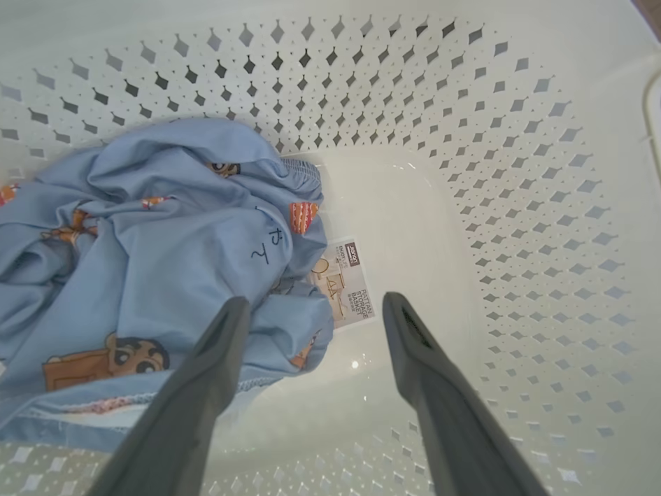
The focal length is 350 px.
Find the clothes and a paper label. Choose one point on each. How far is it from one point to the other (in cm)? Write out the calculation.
Clothes: pixel (145, 252), depth ~ 14.0 cm
Paper label: pixel (344, 279), depth ~ 21.3 cm
Gap in the image plane ~ 8.7 cm
Depth gap = 21.3 - 14.0 = 7.3 cm
Straight-line distance = sqrt(gap in the image plane**2 + depth gap**2) = sqrt(8.7**2 + 7.3**2) = 11.4 cm
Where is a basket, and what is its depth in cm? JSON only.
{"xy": [509, 174], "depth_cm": 18.0}
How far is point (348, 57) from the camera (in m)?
0.153
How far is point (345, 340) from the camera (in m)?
0.205
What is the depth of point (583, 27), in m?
0.122
